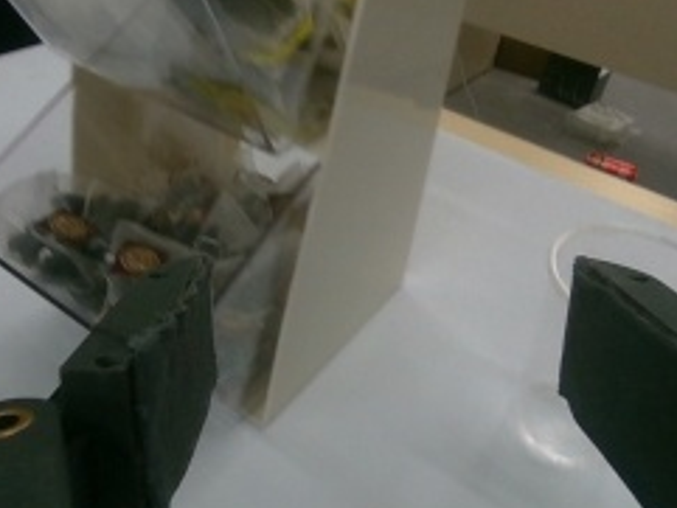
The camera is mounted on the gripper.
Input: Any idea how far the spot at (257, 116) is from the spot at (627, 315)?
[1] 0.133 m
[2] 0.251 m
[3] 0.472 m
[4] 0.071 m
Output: 1
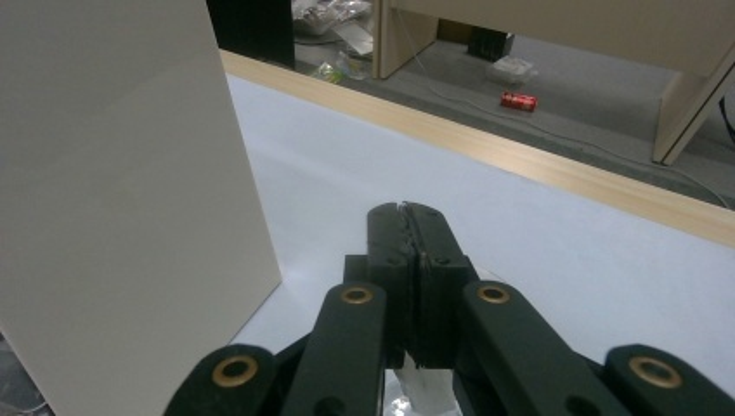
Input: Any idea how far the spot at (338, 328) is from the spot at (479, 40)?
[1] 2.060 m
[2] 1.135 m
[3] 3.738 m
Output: 1
